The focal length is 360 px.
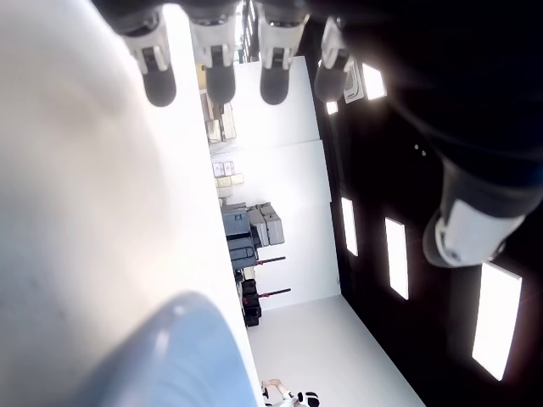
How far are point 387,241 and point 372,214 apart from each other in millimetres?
302

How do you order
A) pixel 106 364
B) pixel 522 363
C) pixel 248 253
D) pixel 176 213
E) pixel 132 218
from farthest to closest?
pixel 248 253, pixel 522 363, pixel 176 213, pixel 132 218, pixel 106 364

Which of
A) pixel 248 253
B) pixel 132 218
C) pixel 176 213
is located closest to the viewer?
pixel 132 218

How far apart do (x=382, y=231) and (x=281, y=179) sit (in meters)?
1.10

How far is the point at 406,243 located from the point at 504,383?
1.44 metres

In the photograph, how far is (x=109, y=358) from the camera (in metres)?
0.06

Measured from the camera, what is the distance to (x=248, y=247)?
9.714ft

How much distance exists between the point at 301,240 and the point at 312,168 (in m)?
0.74

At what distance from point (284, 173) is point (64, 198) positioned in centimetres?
340.6

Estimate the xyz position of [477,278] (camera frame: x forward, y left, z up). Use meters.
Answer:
(1.996, -1.371, -0.455)

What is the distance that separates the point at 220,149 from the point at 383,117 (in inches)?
59.19

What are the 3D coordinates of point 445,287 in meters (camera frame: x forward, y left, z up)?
(2.289, -1.278, -0.567)

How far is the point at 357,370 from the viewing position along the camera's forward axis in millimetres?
2903

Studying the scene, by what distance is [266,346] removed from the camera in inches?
127.20

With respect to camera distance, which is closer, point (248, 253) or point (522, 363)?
point (522, 363)

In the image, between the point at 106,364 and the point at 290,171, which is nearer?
the point at 106,364

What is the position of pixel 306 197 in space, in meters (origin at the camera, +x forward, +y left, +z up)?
(3.540, -0.365, 0.127)

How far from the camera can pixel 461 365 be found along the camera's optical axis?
2.11 metres

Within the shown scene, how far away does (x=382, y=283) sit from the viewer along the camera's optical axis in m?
3.08

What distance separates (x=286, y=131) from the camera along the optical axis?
338.8 centimetres

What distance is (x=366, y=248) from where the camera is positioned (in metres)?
3.26

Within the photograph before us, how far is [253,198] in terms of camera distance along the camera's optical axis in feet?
11.24

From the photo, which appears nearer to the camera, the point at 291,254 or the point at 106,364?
the point at 106,364
